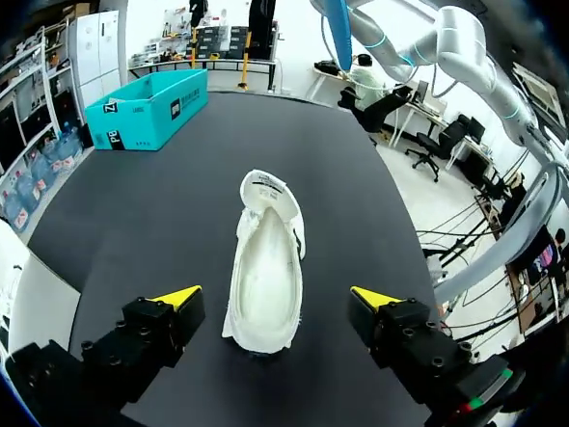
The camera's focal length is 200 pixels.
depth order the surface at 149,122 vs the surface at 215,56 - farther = surface at 215,56
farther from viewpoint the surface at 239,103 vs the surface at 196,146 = surface at 239,103
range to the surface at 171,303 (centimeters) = 7
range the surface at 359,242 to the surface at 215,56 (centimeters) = 295
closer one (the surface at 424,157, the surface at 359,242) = surface at 359,242
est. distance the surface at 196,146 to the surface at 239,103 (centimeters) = 39
